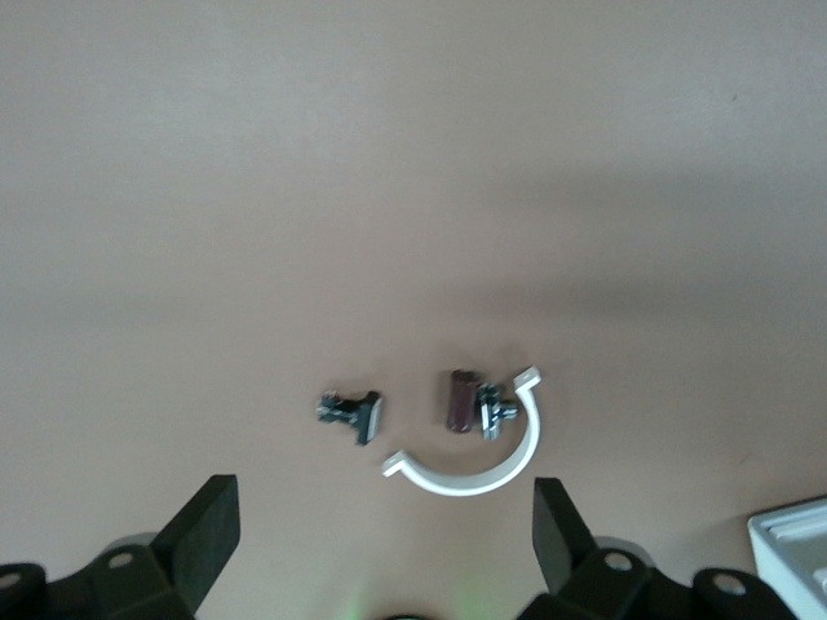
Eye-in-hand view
Left/right offset of the white curved clip with respect to the end effector? [mm] Positive means left.
=> -26
How far past the fingertips, in the pointing direction, is the white curved clip? [mm]
=> 379
